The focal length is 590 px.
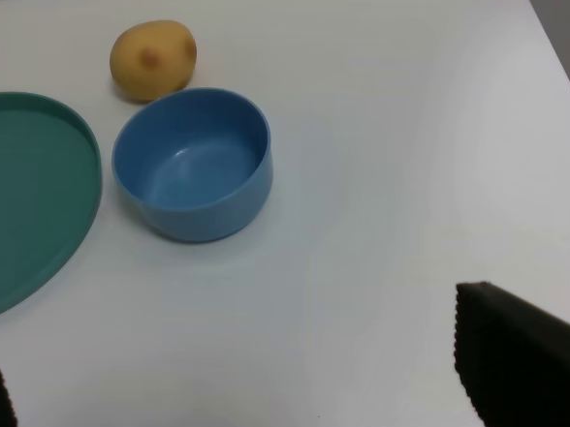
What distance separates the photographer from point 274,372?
381 millimetres

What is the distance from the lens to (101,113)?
1.775 feet

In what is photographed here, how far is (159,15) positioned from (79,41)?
0.09 m

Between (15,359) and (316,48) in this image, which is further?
(316,48)

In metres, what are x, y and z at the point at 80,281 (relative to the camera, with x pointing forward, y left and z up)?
(0.431, 0.148, -0.049)

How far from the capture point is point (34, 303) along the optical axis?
42.1cm

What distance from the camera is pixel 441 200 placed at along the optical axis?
455mm

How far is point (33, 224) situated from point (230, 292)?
0.555ft

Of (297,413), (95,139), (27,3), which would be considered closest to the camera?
(297,413)

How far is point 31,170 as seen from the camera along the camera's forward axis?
0.50m

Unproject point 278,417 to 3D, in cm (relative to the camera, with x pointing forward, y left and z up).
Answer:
(36.3, 0.4, -12.5)

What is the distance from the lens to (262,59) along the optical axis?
573mm

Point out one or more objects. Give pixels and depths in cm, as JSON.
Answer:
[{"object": "bowl", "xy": [192, 162], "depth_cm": 48.3}]

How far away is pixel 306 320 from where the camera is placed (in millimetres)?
401

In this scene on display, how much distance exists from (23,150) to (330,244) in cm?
27.7

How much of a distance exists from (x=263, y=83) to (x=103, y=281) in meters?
0.24

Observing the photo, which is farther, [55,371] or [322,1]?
[322,1]

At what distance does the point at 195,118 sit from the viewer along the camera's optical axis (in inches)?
19.01
